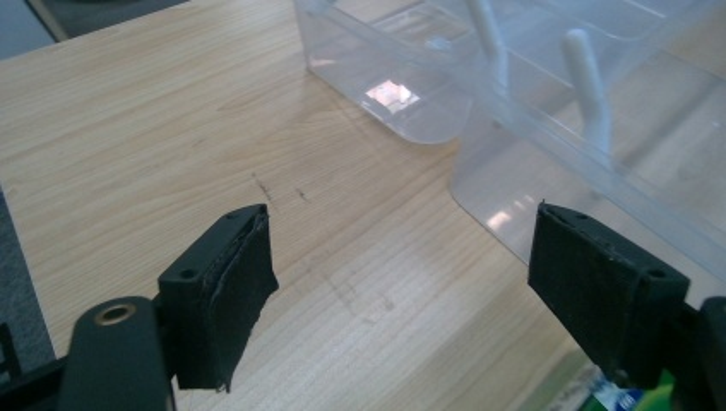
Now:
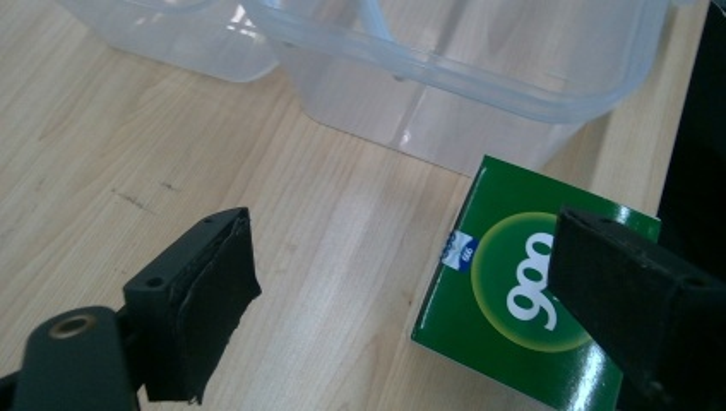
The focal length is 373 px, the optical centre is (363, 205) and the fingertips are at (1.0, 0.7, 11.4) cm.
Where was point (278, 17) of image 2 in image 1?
[501, 95]
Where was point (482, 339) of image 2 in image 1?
out of view
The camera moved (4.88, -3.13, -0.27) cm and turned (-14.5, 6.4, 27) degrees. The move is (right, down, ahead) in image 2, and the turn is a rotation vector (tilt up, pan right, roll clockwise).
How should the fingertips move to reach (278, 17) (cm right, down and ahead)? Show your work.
In image 1: (501, 95)
Lens distortion: small
With the camera's turn undone = (501, 95) rotated by (14.5, -6.4, -27) degrees = (378, -60)
Shift in x = 378 − 278 = 100 px
Pixels from centre = 378 − 363 = 15 px
Depth = (focal length × move right − pixels from centre × move ahead) / shift = (373 × 4.88 − 15 × (-0.27)) / 100 = (1820.24 − (-4.05)) / 100 = 1824.29 / 100 = 18.2 cm
Right of the camera = (x − centre x) × depth / focal length = (278 − 363) × 18.2 / 373 = -4.1 cm
Down from the camera = (y − centre y) × depth / focal length = (17 − 205) × 18.2 / 373 = -9.2 cm
From the fingertips = (right, down, depth) − fingertips = (-4.1, -9.2, 18.2) − (1.0, 0.7, 11.4) = (-5.1, -9.9, 6.8) cm
Between the fingers? no
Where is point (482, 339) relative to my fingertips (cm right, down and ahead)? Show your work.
In image 1: out of view, so can't triangulate
Depth ≈ 14.1 cm
Right of the camera = (x − centre x) × depth / focal length = (482 − 363) × 14.1 / 373 = 4.5 cm
Down from the camera = (y − centre y) × depth / focal length = (339 − 205) × 14.1 / 373 = 5.1 cm
From the fingertips = (right, down, depth) − fingertips = (4.5, 5.1, 14.1) − (1.0, 0.7, 11.4) = (3.5, 4.4, 2.7) cm
Between the fingers? no
